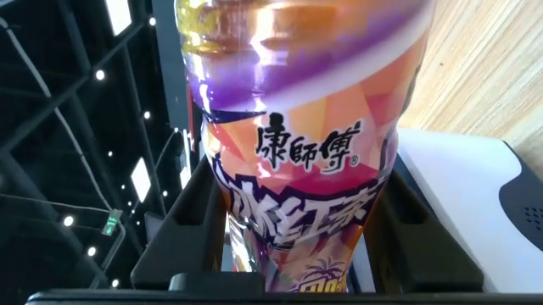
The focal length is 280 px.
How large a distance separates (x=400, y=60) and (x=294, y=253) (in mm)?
63

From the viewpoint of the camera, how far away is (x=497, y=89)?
0.613ft

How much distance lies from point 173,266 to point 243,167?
0.030 meters

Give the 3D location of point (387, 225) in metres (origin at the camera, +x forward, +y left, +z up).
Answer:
(0.084, -0.034, -0.022)

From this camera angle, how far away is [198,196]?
0.093 metres

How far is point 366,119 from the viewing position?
6.7 centimetres

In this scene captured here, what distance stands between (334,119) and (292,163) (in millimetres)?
15

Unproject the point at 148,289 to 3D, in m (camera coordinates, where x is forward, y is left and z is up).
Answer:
(0.066, 0.029, -0.033)

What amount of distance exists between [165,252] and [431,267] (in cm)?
6.7

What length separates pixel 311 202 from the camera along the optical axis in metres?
0.078

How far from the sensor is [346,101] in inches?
2.50

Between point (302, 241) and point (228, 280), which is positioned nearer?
point (228, 280)

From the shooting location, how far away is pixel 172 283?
0.064m

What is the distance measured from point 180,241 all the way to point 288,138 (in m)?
0.041

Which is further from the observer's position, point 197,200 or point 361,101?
point 197,200

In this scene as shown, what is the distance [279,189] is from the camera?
75 mm

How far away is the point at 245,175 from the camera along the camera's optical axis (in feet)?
0.249

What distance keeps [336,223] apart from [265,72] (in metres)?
0.051

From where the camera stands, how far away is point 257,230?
8.6cm

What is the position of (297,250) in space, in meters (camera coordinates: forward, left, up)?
(0.089, -0.008, -0.031)

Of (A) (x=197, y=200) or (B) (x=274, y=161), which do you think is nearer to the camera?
(B) (x=274, y=161)
